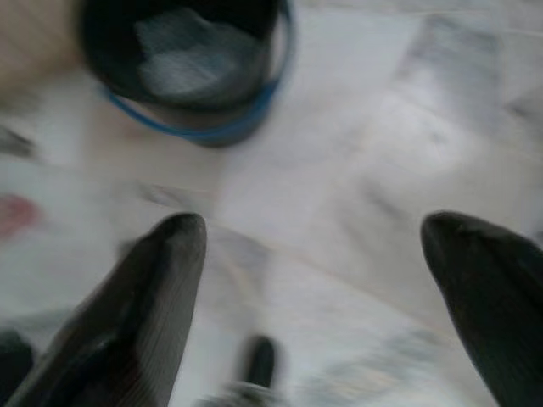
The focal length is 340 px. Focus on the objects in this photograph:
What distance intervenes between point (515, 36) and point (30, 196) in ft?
3.960

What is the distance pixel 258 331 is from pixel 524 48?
0.868 m

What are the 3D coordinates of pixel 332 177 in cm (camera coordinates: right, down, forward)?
(12.8, -4.6, 70.0)

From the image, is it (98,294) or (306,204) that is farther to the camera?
(306,204)

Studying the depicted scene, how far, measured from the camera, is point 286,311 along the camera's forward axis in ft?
2.238

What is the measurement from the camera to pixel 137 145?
0.802 meters

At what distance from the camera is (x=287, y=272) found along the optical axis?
0.689m

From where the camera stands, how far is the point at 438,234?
0.295ft

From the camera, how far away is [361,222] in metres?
0.688

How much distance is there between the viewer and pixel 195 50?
64.3 centimetres

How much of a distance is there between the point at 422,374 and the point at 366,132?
48.6 cm

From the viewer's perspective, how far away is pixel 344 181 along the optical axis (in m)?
0.697

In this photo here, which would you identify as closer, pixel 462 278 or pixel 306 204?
pixel 462 278

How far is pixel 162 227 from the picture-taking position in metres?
0.083

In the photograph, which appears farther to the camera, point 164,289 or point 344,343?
point 344,343

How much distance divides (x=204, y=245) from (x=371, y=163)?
2.107ft

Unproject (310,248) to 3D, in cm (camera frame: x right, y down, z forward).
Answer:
(8.3, 9.6, 69.0)

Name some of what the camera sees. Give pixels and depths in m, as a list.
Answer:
- rubbish bin (191, 64): 0.661 m
